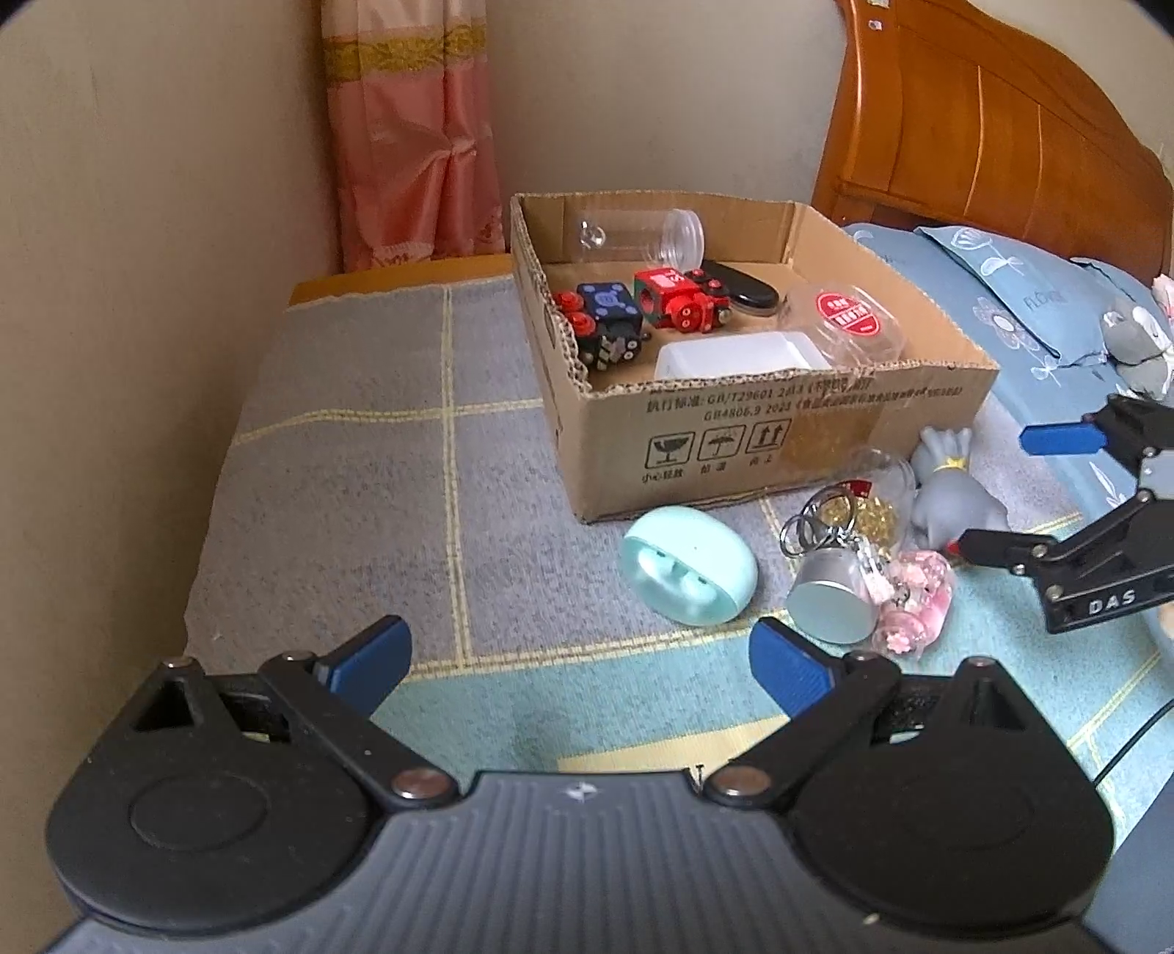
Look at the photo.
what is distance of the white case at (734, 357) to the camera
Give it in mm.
Around 255 millimetres.
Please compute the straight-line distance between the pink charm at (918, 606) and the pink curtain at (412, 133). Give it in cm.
Straight line: 75 centimetres.
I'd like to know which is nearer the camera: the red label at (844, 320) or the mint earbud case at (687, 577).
Pretty sure it's the mint earbud case.
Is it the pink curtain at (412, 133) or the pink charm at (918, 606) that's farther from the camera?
The pink curtain sits farther back.
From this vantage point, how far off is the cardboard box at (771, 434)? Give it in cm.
Close to 23 centimetres.
